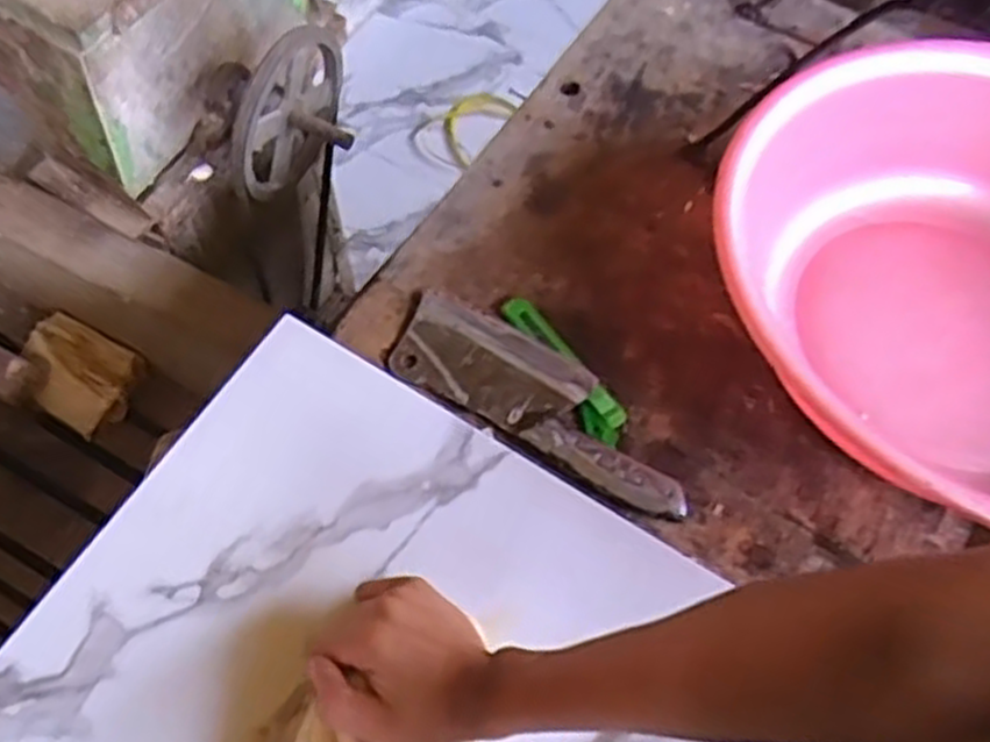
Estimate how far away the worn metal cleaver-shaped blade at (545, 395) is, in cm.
70.5
